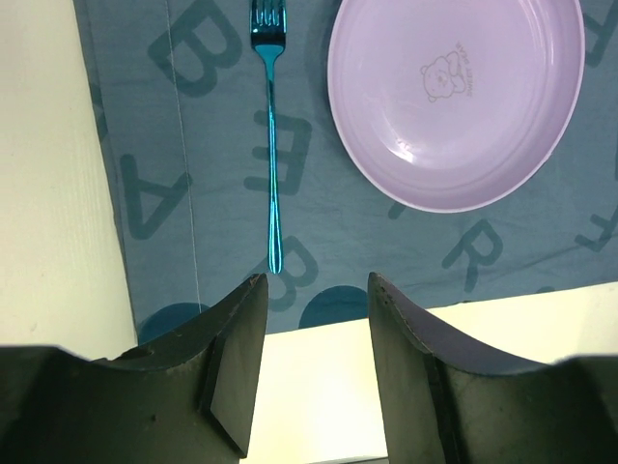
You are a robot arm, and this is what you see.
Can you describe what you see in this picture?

A shiny teal fork and a round pale pink plate lie on a blue-grey cloth printed with darker letters, on a cream surface, with my two dark gripper fingers at the bottom.

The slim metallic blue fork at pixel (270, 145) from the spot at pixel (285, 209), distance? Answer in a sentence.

The distance is about 4.9cm.

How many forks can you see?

One

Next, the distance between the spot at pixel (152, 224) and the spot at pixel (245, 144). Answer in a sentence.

I'd say 8.9cm.

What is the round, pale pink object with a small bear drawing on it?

A plate or shallow bowl

